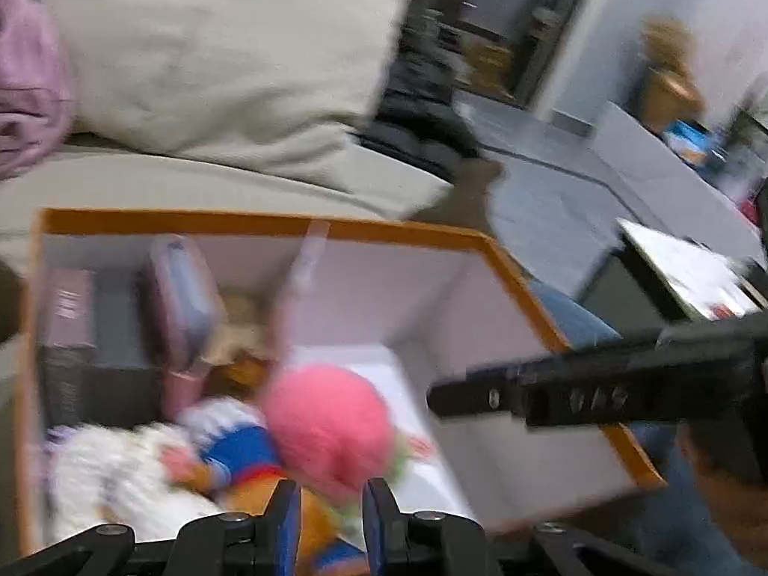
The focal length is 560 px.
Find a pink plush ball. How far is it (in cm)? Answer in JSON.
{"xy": [327, 422], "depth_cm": 29.8}
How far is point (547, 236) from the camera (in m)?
1.766
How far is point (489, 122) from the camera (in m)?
2.445
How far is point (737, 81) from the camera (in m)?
1.965
